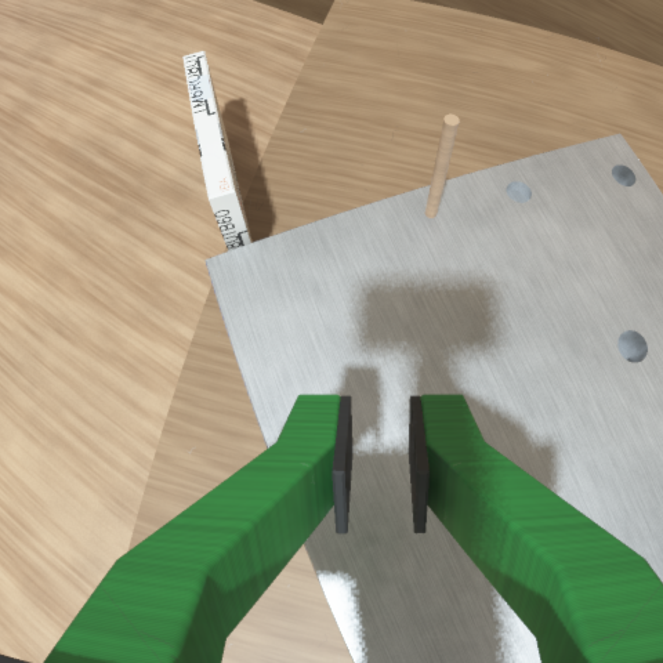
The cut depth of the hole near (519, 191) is 0.007 meters.
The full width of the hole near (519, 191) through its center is 0.011 meters.
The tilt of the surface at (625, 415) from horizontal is 0 deg.
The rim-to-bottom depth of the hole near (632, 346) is 0.016 meters.
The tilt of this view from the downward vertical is 21 deg.
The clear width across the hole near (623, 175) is 0.012 meters.
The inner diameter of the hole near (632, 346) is 0.013 meters.
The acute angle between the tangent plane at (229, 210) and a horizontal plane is 90 deg.
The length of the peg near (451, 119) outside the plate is 0.055 meters.
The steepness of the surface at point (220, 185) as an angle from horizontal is 2 deg.
